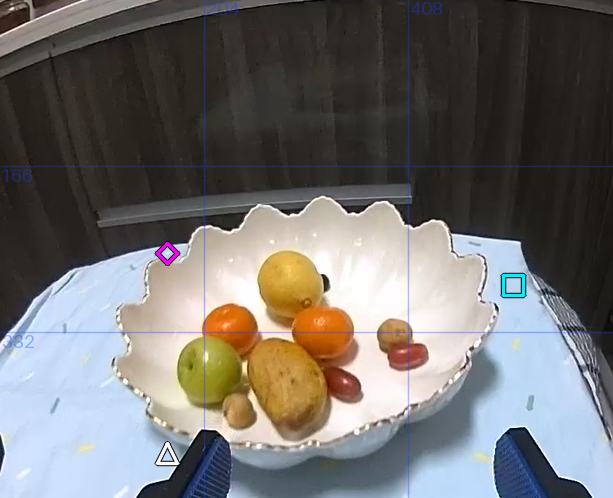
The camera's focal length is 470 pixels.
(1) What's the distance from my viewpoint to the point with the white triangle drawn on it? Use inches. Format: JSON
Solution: {"value_in": 12.0}
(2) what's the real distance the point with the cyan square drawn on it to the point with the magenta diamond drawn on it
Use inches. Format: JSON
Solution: {"value_in": 15.3}
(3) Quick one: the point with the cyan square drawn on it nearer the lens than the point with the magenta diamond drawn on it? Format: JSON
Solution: {"value": true}
